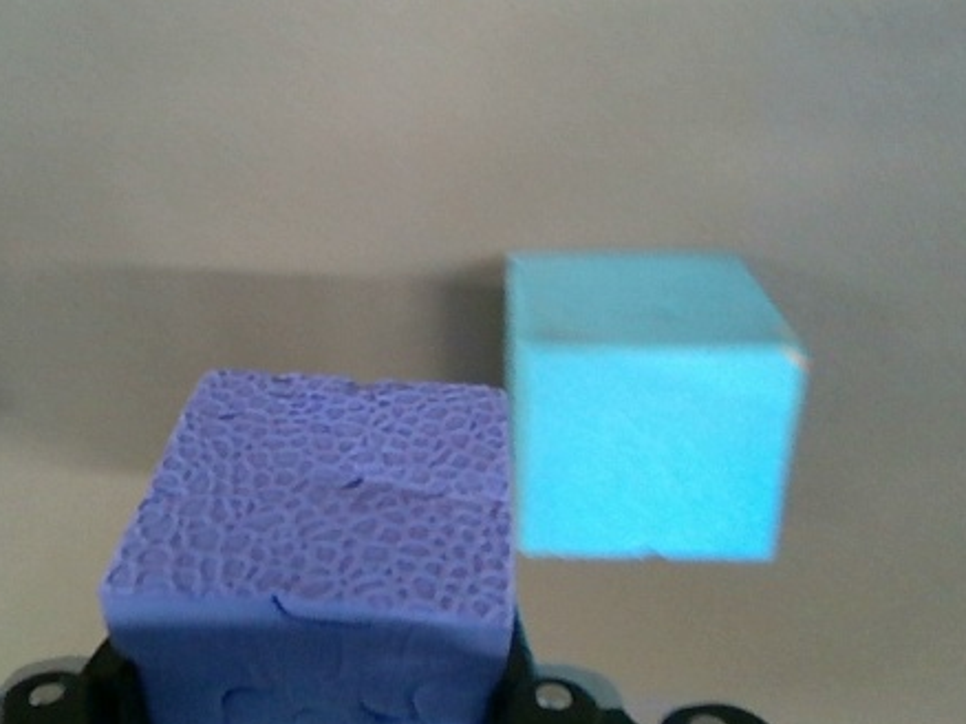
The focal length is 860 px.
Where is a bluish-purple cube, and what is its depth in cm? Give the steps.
Pixel: (309, 586)
Edges: (112, 562), (513, 588)
Apparent span = sqrt((513 - 112)^2 + (588 - 562)^2) = 402 px
Physical span: about 5.6 cm
Distance from the camera = focal length * physical span / apparent span = 860 * 5.6 / 402 = 12.0 cm
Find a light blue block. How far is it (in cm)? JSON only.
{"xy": [656, 367], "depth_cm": 18.7}
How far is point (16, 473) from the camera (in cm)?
28.8
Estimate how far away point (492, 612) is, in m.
0.115
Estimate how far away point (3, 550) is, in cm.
30.4
